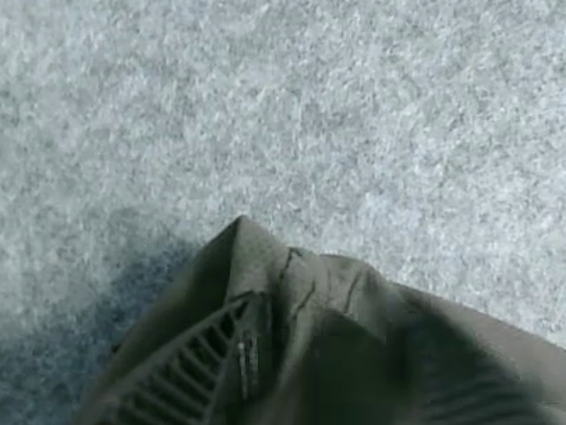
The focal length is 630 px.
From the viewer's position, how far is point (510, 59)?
0.182 m

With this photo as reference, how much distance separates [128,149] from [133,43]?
29mm

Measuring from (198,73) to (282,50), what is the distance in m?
0.024

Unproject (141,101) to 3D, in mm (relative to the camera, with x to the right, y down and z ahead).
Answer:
(-38, -30, 174)

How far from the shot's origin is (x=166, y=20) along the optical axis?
0.577ft

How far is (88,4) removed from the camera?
0.175 m

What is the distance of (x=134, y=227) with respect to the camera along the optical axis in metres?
0.172

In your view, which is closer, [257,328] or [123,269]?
[257,328]

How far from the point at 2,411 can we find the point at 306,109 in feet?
0.363

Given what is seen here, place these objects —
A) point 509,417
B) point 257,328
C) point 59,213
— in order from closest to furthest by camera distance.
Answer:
point 509,417
point 257,328
point 59,213

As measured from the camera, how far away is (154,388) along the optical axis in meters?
0.099

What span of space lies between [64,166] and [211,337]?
0.263 feet

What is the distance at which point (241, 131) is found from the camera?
0.175 meters

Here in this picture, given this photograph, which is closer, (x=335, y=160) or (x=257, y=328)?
(x=257, y=328)

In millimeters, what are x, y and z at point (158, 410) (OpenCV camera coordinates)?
(-18, 29, 96)

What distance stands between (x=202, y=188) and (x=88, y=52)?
0.156 feet

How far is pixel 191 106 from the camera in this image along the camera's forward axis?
0.175 metres

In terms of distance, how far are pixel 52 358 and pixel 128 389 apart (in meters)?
0.080

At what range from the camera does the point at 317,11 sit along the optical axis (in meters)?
0.179

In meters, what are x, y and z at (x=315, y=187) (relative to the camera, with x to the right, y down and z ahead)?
(0.009, -0.007, 0.176)

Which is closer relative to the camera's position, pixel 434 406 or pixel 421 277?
pixel 434 406

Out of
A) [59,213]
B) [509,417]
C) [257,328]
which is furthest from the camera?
[59,213]

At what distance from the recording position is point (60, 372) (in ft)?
0.554
